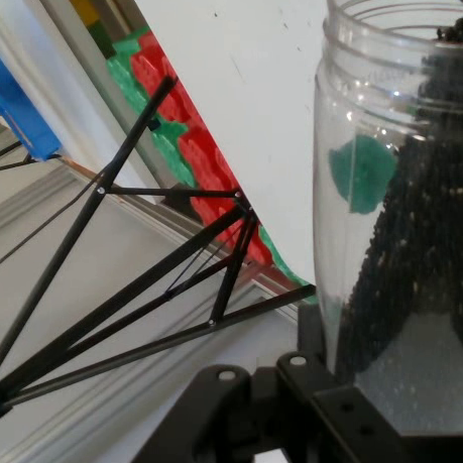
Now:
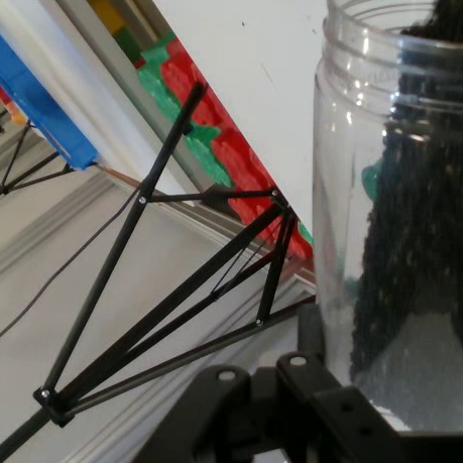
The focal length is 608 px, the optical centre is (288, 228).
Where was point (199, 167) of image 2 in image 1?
[163, 165]
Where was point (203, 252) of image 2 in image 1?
[161, 252]
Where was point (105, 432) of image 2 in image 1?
[44, 428]
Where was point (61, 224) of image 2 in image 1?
[16, 215]
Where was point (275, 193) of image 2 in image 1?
[238, 194]
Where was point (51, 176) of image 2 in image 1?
[12, 165]
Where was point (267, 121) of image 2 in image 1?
[234, 118]
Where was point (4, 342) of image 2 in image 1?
out of view
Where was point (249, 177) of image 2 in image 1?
[213, 177]
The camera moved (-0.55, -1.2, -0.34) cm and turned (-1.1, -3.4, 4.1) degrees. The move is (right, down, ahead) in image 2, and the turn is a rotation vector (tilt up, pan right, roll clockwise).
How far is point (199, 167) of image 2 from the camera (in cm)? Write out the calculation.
Same point in image 1: (163, 165)
Lens distortion: small
Corrected for the turn = (163, 165) rotated by (1.1, 3.4, -4.1) degrees = (195, 162)
Disparity in y = 162 − 167 = -5 px, too small to triangulate
Estimated depth ≈ 129.0 cm
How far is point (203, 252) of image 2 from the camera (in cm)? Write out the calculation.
Same point in image 1: (161, 252)
Lens distortion: small
Corrected for the turn = (161, 252) rotated by (1.1, 3.4, -4.1) degrees = (200, 248)
Disparity in y = 248 − 252 = -4 px, too small to triangulate
Estimated depth ≈ 167.1 cm
